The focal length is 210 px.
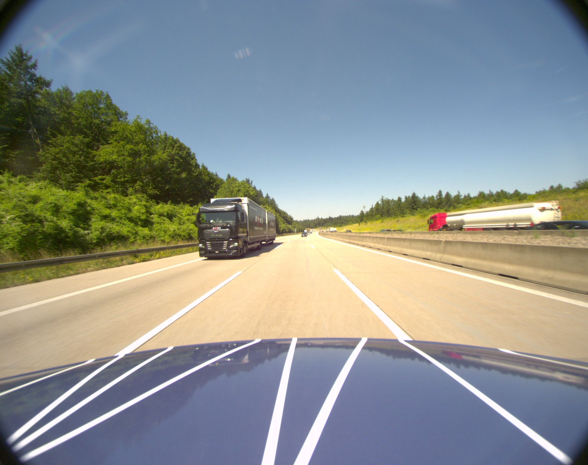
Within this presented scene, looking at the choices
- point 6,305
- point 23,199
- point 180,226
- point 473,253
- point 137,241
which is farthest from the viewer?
point 180,226

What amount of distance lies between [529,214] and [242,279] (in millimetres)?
23989

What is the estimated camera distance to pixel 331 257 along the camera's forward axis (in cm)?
1280

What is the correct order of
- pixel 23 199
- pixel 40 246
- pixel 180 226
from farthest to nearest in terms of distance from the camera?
pixel 180 226
pixel 23 199
pixel 40 246

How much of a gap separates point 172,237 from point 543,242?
25.8 m

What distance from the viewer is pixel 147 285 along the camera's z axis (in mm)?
6988

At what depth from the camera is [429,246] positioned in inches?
397

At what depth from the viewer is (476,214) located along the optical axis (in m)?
23.0

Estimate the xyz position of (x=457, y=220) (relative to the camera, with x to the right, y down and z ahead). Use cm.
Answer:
(2106, -186, 2681)

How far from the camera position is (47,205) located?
12342 millimetres

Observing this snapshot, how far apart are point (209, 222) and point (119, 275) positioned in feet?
18.1

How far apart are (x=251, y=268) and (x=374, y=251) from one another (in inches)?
408

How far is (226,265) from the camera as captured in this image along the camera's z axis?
11.0 meters

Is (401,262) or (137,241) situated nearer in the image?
(401,262)

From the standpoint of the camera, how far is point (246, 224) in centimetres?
1420

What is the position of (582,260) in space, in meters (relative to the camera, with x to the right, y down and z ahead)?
(6.40, 0.56, 4.59)

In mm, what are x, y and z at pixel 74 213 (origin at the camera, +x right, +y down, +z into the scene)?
(-14703, -1383, 13740)

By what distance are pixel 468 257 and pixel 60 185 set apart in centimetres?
3859

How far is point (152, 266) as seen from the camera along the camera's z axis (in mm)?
11142

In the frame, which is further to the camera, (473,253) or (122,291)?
(473,253)

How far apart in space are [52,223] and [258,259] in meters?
11.2

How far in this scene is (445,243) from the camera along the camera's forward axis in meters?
9.17

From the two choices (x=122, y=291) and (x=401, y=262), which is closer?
(x=122, y=291)
